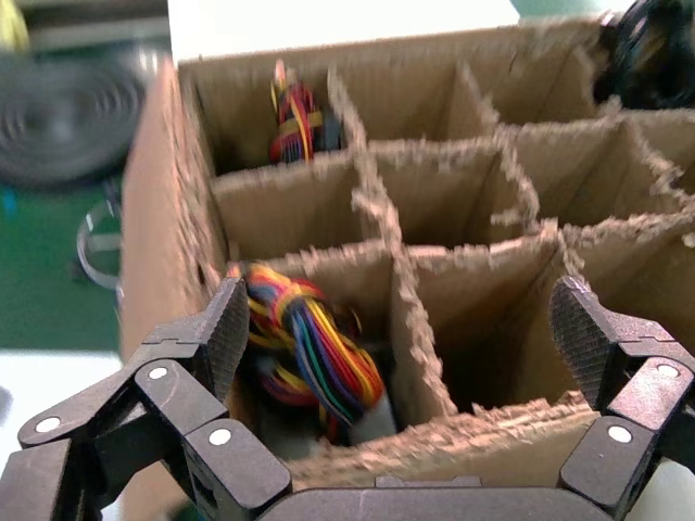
1. Camera-to-point (52, 468) range in cm?
7.6cm
2. I need to know: is point (392, 64) over 50cm from the camera?
no
3. Locate the brown cardboard divider box with one point.
(467, 435)
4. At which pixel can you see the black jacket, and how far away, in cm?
no black jacket in this image
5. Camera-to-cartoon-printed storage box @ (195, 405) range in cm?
can't see any cartoon-printed storage box
